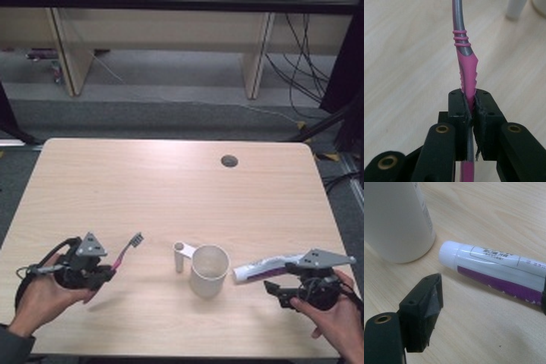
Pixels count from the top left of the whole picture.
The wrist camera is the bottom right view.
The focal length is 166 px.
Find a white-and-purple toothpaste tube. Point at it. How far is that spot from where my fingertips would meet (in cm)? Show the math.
Where the fingertips would meet: at (490, 282), depth ≈ 11.2 cm
White-and-purple toothpaste tube: at (529, 276), depth ≈ 14.1 cm
Ahead = object depth − fingertip depth = 14.1 − 11.2 = 2.9 cm
Right of the fingertips ≈ 3.6 cm
Down from the fingertips ≈ -0.3 cm
Straight-line distance = √(ahead² + right² + down²) = √(2.9² + 3.6² + (-0.3)²) = 4.6 cm
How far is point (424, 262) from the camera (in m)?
0.187
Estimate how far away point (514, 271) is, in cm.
14.4
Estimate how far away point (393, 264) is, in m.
0.189
